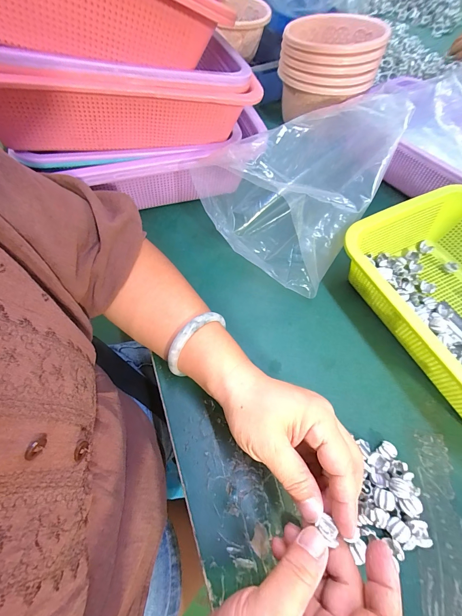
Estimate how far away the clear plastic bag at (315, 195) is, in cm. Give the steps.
Edge pixels: (397, 94), (282, 286)
Real size ≈ 29.0 cm
Apparent size = √((397 − 282)² + (286 − 94)²) = 224 px
Focal length ≈ 280 px
Distance from the camera = focal length × real size ÷ apparent size = 280 × 29.0 ÷ 224 = 36.2 cm
